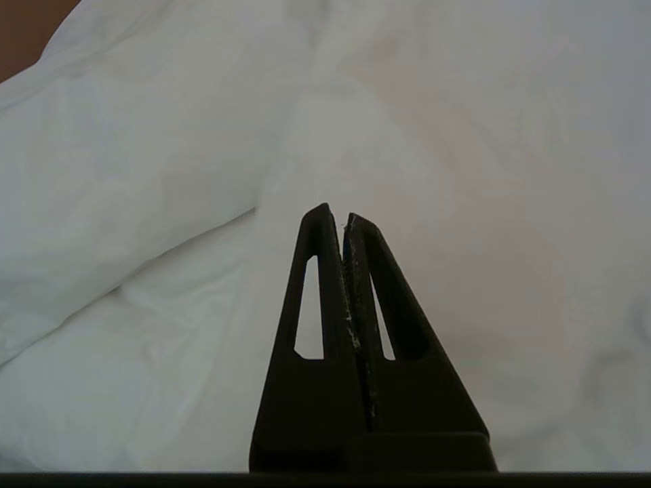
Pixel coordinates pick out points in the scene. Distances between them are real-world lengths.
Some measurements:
Question: What is the Euclidean distance between the point at column 139, row 327 and the point at column 66, row 295? Reply in plain English.
Answer: About 8.5 centimetres, straight-line.

Question: What is the Euclidean distance between the point at column 596, row 375 and the point at column 244, row 154? Reply in plain English.
Answer: About 32.6 centimetres, straight-line.

Question: What is the Euclidean distance between the point at column 7, row 272 and the point at column 191, row 166? Reply in plain English.
Answer: About 21.2 centimetres, straight-line.

Question: Does the camera see the point at column 191, row 166 from a shorter distance than the point at column 596, row 375?
Answer: nope

Question: What distance separates the point at column 139, row 327 from the camera? Reply in plain English.
Answer: Estimated at 43.3 centimetres.

